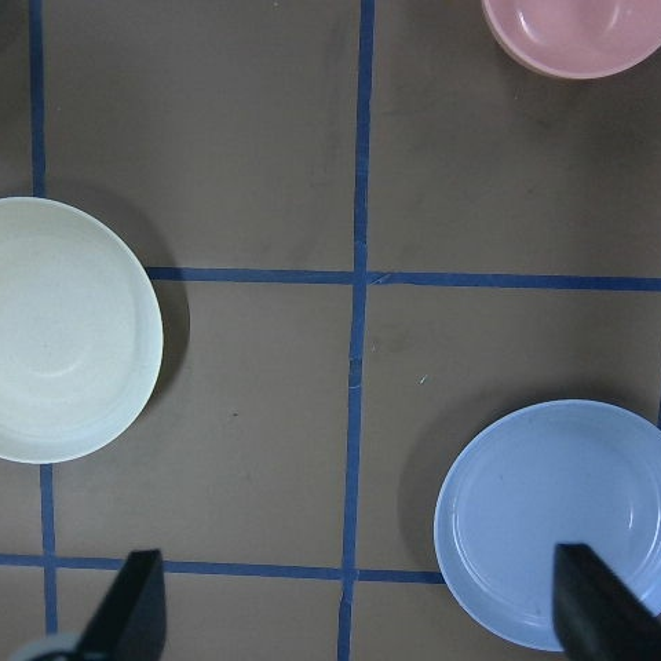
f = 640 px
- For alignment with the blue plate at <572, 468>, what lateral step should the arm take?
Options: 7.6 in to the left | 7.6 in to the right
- 7.6 in to the right
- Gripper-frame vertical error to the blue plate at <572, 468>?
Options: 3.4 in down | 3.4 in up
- 3.4 in down
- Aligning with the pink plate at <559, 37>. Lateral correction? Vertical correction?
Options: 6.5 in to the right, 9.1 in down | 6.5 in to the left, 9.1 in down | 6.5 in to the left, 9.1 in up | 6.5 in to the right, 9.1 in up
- 6.5 in to the right, 9.1 in up
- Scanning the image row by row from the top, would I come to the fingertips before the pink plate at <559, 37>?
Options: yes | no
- no
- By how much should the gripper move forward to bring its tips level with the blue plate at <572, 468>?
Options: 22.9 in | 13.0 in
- 13.0 in
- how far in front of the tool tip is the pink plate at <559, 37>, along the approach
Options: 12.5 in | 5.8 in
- 12.5 in
